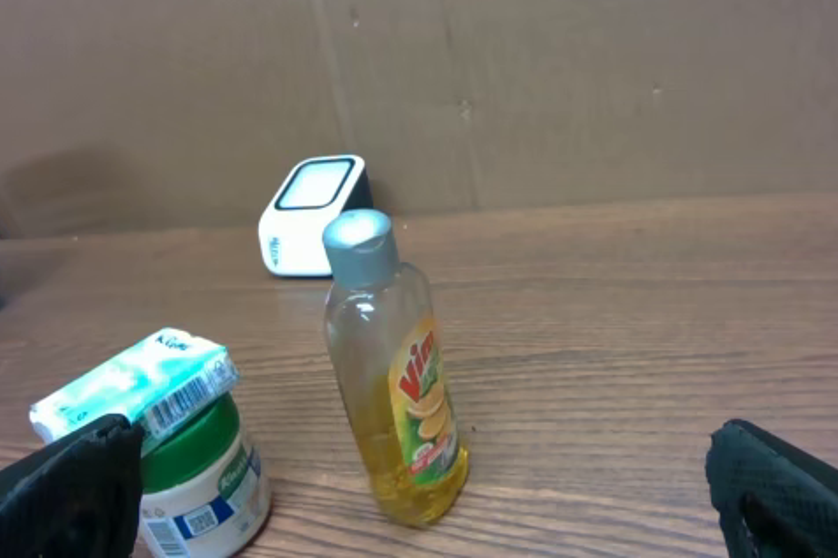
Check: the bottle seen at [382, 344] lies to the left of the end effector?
yep
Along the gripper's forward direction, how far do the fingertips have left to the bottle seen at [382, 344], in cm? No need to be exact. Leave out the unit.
14
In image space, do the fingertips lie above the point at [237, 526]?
yep
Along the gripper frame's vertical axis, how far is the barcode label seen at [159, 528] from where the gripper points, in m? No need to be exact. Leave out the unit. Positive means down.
0.17
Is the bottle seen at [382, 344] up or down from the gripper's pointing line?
down
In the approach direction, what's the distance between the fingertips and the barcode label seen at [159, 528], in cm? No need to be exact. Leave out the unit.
12
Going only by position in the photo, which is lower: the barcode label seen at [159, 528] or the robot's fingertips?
the barcode label seen at [159, 528]
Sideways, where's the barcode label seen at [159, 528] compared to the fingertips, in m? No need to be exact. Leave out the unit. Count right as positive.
-0.14
